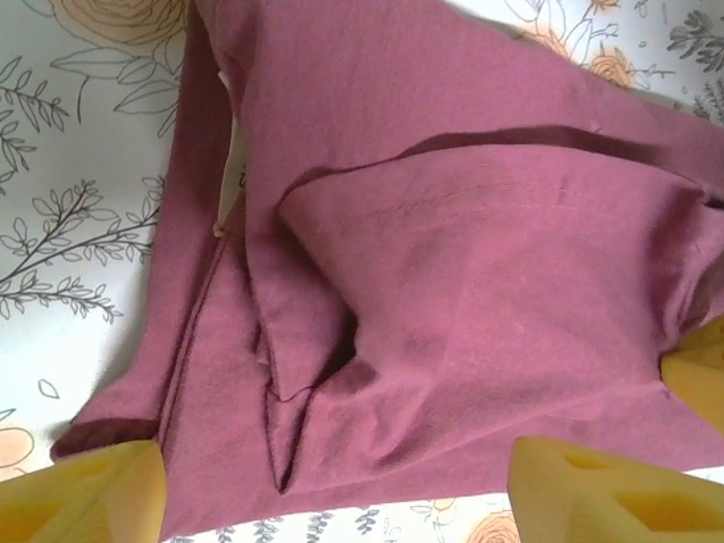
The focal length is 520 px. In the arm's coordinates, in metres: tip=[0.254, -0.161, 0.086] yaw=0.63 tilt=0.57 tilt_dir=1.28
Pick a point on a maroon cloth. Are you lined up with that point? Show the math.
Maroon cloth: at (469, 252)
Going straight down, the gripper lands at: (229, 362)
Gap right in the picture ~ 0.081 m
Gap up in the picture ~ 0.030 m
Picture right, in the arm's axes = (cos(yaw), sin(yaw)) = (cos(0.63), sin(0.63)) = (0.808, 0.589)
Picture up, in the arm's axes = (-sin(yaw), cos(yaw)) = (-0.589, 0.808)
Move = gap right * picture right + gap up * picture up = 0.081 * (0.808, 0.589) + 0.030 * (-0.589, 0.808) = (0.048, 0.072) m
Goal = tip + move = (0.254, -0.161) + (0.048, 0.072) = (0.302, -0.089) m
Distance to move = sqrt(0.048**2 + 0.072**2) = 0.087 m
Lined up (within 0.02 m)? 0.087 >= 0.02, so no
